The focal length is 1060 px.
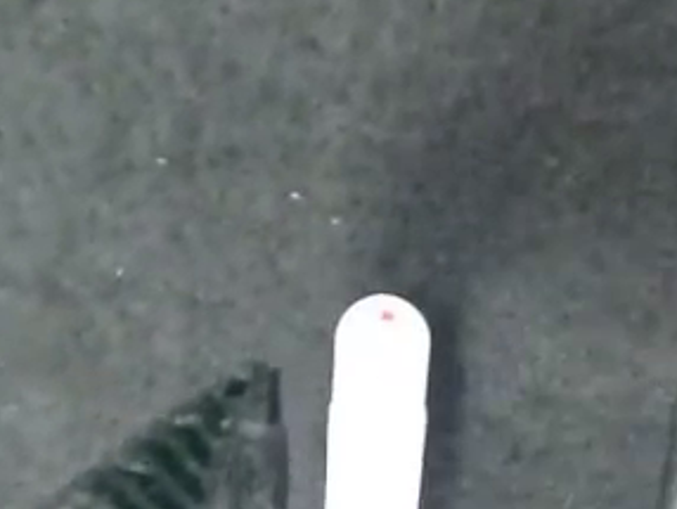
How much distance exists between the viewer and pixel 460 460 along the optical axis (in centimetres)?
14.4

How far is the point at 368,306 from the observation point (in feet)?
0.428

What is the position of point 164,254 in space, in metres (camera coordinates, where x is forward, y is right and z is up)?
(0.133, -0.021, 0.000)

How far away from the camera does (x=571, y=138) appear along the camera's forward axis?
4.67 inches

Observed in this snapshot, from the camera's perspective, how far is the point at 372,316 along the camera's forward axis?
0.129 metres

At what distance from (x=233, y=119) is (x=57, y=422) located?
53 millimetres

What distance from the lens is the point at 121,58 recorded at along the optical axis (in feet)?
0.396

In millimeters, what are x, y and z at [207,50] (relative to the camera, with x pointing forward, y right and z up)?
(119, -14, 22)

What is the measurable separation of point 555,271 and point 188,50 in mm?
50

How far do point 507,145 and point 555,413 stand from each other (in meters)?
0.039

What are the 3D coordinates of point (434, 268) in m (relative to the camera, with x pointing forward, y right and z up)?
(0.129, 0.012, -0.002)

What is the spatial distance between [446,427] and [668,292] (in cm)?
3.5

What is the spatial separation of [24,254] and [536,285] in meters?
0.063

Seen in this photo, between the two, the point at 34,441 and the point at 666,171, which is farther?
the point at 34,441

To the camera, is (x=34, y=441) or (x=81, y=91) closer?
(x=81, y=91)

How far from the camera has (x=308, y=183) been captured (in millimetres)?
125

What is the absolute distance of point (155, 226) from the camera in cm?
13.1

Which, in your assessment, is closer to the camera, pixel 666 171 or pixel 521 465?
pixel 666 171

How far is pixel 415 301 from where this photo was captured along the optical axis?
13.2 cm

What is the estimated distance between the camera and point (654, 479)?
14.1cm

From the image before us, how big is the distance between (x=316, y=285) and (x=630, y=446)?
4.7 cm
